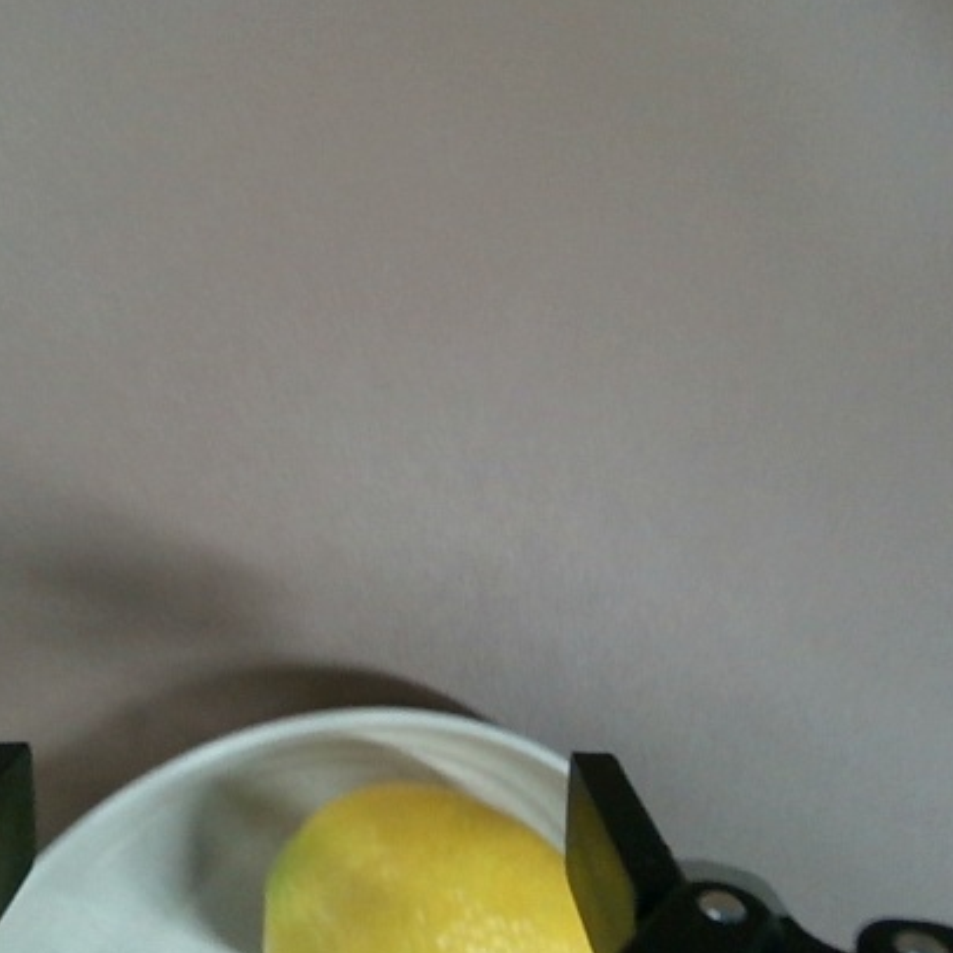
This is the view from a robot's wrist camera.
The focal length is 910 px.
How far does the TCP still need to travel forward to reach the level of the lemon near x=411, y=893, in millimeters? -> 12 millimeters in the pointing direction.
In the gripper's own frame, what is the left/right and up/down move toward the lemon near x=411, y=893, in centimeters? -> You'd move 2.1 centimeters to the right and 2.6 centimeters down.
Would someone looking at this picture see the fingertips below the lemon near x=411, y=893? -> No.
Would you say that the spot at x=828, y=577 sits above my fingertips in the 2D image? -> Yes.
